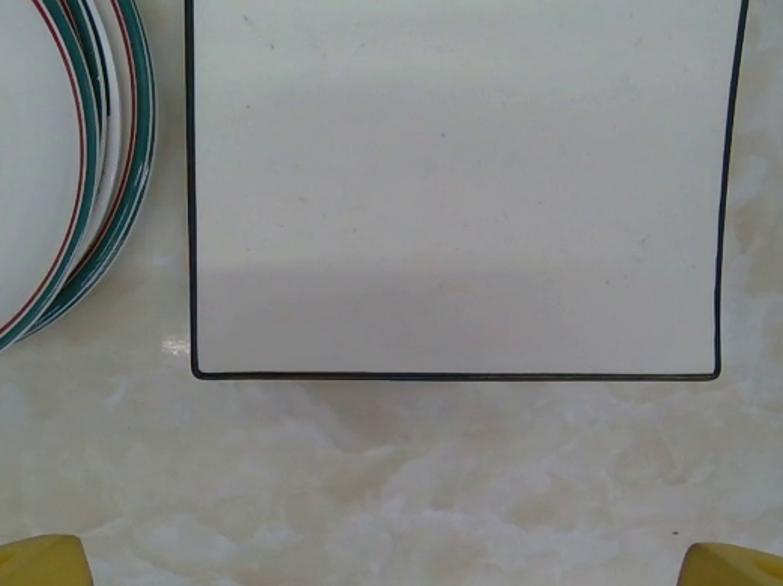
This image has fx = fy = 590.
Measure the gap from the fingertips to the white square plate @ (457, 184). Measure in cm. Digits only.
19
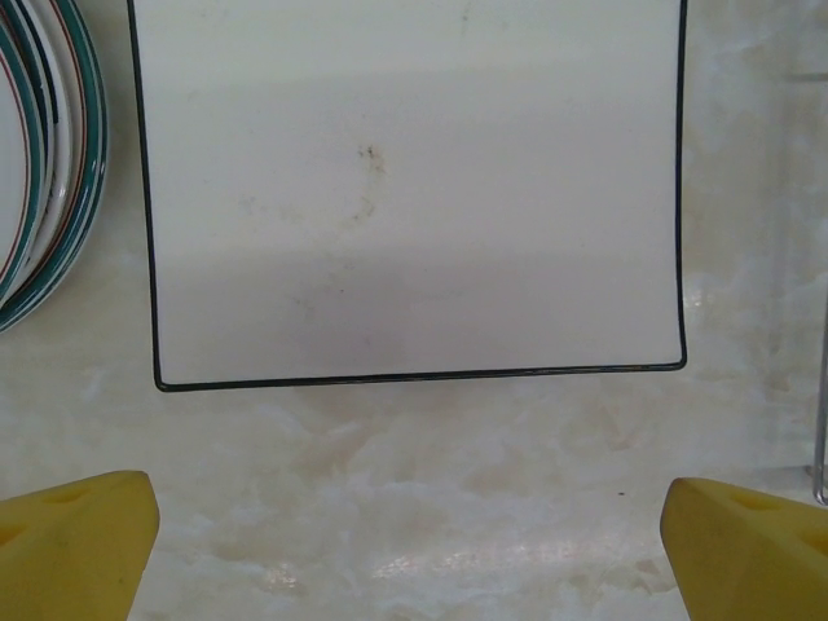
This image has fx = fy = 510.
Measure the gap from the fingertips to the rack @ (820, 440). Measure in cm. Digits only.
27
